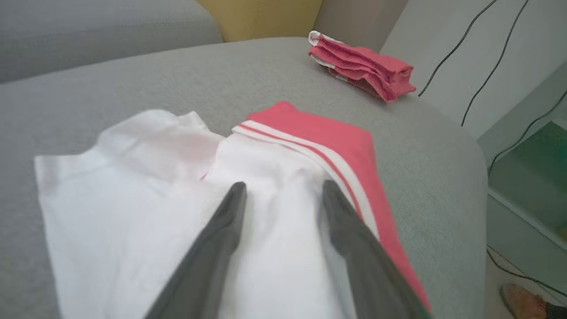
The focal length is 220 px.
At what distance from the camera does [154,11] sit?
1.536 feet

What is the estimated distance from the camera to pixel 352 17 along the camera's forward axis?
25.86 inches

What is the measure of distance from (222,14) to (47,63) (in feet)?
1.298

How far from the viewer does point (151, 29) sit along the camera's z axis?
0.437 metres

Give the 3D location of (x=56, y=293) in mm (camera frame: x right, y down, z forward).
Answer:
(-115, 63, 101)

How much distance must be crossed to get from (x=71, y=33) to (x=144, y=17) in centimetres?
14.7

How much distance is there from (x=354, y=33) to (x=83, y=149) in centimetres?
76.6

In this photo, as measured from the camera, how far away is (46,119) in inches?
6.21

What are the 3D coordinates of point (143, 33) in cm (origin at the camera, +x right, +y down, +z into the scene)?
(-28.4, -27.5, 42.5)

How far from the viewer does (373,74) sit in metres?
0.300

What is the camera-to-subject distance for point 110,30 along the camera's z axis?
1.259 feet

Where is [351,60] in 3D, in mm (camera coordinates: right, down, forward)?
(97, -153, 304)

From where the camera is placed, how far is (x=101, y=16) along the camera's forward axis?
38.7 centimetres

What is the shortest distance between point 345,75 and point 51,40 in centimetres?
47.2

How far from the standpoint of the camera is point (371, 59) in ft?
0.977

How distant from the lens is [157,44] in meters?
0.447
